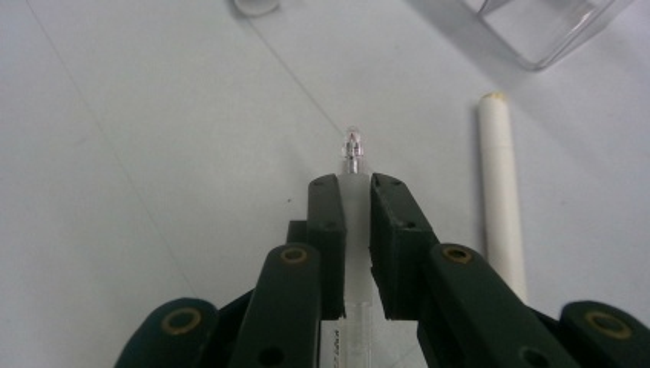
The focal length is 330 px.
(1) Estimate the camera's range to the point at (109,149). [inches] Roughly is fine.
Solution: 6
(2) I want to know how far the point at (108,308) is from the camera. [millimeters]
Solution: 136
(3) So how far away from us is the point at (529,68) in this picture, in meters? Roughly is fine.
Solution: 0.17
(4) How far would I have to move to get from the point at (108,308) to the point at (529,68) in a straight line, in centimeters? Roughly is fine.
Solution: 23
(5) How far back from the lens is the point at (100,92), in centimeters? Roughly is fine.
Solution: 17
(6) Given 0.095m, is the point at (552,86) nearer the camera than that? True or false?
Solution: false
